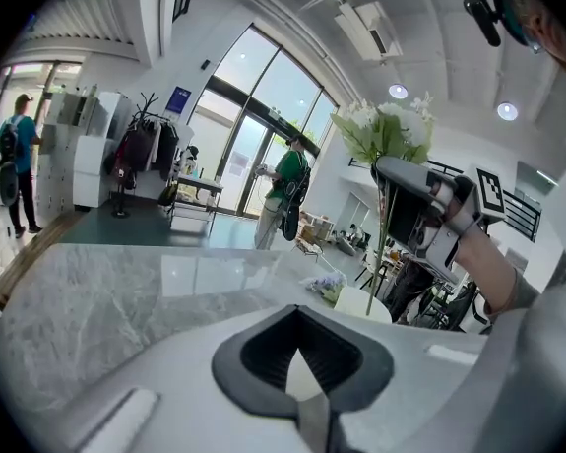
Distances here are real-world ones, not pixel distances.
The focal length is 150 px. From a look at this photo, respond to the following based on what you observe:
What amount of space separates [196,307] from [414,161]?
51.2 centimetres

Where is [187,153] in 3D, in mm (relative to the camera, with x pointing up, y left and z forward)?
(1267, 1654, 2234)

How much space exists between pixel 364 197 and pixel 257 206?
14.110 ft

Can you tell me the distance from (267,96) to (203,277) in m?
3.98

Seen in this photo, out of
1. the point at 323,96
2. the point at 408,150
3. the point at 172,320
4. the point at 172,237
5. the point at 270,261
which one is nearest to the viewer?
the point at 408,150

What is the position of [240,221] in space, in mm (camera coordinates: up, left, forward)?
(132, 1015, 3537)

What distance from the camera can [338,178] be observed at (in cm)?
485.6

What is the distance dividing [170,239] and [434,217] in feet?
7.57

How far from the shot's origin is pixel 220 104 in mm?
2497

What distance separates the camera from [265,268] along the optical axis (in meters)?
0.61

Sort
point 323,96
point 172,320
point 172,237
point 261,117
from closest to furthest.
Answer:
point 172,320 → point 172,237 → point 261,117 → point 323,96

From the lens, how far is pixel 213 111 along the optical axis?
98.59 inches

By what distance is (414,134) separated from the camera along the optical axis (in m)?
0.13

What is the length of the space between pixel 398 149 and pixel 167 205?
117.89 inches

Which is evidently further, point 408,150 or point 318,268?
point 318,268

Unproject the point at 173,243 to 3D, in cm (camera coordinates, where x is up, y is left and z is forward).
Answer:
(-20.6, 139.6, 168.8)

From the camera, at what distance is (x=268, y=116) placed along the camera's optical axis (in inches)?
120.93

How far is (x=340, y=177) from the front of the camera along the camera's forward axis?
4.90 meters

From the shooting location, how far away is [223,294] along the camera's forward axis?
39.0 centimetres

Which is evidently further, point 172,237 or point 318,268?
point 172,237

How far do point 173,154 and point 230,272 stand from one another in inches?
102.28

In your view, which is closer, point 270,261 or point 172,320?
point 172,320

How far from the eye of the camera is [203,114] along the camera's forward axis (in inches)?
95.62
